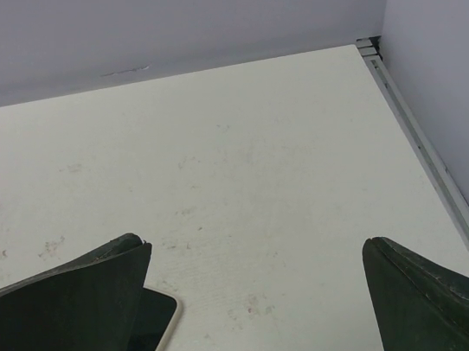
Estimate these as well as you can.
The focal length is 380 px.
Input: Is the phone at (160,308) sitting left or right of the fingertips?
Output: left
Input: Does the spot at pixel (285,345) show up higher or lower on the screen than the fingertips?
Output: lower
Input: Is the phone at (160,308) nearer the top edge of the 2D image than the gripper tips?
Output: no
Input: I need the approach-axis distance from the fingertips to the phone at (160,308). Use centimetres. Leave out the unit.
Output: 8.9
